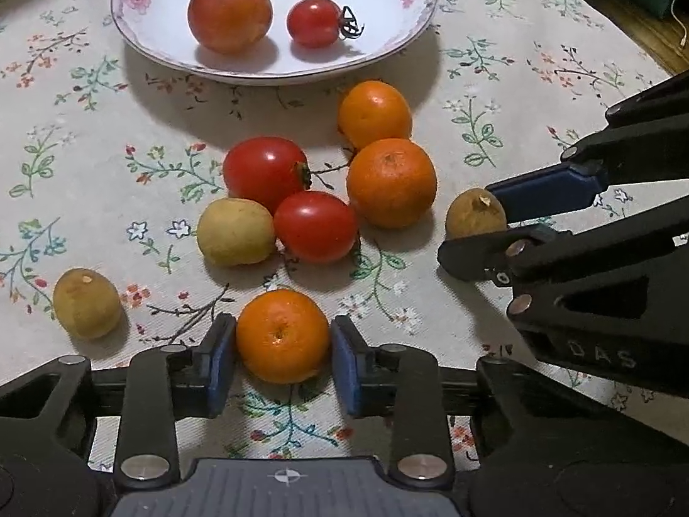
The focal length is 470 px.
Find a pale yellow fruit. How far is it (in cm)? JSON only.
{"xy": [235, 231], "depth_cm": 16.7}
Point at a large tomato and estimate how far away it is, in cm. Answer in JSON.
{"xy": [230, 14], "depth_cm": 20.8}
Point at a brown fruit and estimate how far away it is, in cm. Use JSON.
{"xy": [87, 304], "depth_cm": 15.3}
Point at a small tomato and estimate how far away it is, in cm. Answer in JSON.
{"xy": [315, 22], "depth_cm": 22.2}
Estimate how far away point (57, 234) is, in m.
0.189
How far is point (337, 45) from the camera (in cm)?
23.8
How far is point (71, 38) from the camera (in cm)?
25.8
